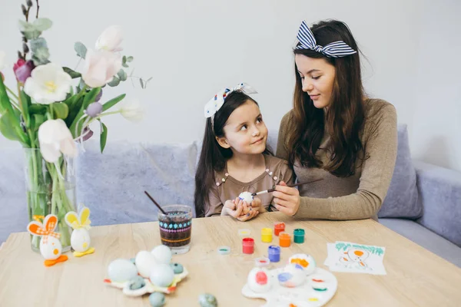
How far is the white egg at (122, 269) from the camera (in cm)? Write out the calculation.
Opposite edges: (107, 271), (137, 271)
Actual size ≈ 6.5 cm
Apparent size = 137 − 107 = 30 px
Focal length ≈ 430 px
Distance = focal length × actual size / apparent size = 430 × 6.5 / 30 = 93.2 cm
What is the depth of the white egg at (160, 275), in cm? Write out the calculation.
Opposite edges: (149, 275), (174, 275)
Actual size ≈ 5.0 cm
Apparent size = 174 − 149 = 25 px
Distance = focal length × actual size / apparent size = 430 × 5.0 / 25 = 86.0 cm
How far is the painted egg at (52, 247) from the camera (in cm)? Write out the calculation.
Opposite edges: (49, 235), (49, 260)
Actual size ≈ 6.0 cm
Apparent size = 260 − 235 = 25 px
Distance = focal length × actual size / apparent size = 430 × 6.0 / 25 = 103.2 cm
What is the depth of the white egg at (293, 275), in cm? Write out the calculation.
Opposite edges: (277, 275), (306, 275)
Actual size ≈ 6.0 cm
Apparent size = 306 − 277 = 29 px
Distance = focal length × actual size / apparent size = 430 × 6.0 / 29 = 89.0 cm
